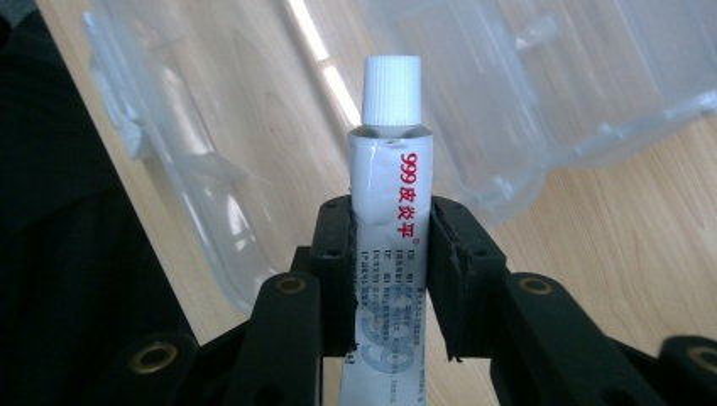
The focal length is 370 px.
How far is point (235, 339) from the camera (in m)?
0.069
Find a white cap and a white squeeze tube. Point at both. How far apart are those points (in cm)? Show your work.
White cap: pixel (391, 75), depth ≈ 9.1 cm
White squeeze tube: pixel (391, 141), depth ≈ 9.0 cm
Difference in the image plane ≈ 1.7 cm
Depth difference = 9.1 − 9.0 = 0.1 cm
Straight-line distance = √(difference in the image plane² + depth difference²) = √(1.7² + 0.1²) = 1.7 cm
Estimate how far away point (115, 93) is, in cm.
18.7
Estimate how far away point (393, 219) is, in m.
0.094
